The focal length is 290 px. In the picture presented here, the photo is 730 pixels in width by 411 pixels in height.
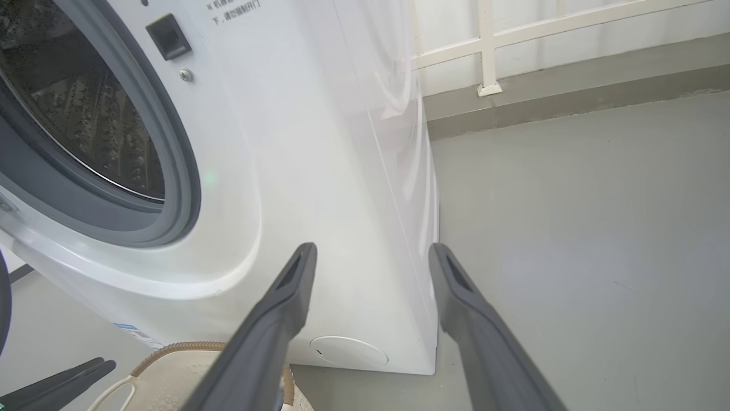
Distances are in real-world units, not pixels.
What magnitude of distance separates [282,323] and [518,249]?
1.666 ft

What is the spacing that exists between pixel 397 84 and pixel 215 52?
20.2 cm

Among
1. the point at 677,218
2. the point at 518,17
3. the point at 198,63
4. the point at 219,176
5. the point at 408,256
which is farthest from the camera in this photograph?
the point at 518,17

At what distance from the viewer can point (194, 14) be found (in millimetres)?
133

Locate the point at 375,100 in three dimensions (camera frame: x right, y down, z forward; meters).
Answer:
(0.008, -0.081, 0.218)

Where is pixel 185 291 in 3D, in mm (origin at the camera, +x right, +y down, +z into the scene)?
(-223, 107, 344)

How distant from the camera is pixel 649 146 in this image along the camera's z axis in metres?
0.563

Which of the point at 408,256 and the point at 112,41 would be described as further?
the point at 408,256

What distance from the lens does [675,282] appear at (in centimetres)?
36.1

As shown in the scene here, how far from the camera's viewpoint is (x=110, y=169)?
1.266ft

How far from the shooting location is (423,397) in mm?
362

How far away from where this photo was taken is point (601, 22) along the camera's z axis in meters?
0.671

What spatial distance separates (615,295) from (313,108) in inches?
18.56

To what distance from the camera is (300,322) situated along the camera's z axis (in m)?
0.082

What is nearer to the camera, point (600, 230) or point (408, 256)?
point (408, 256)

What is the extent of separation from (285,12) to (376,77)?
4.44 inches

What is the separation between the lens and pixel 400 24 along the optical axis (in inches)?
14.12

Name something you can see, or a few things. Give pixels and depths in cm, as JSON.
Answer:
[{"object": "drum", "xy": [81, 113], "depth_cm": 38.6}]
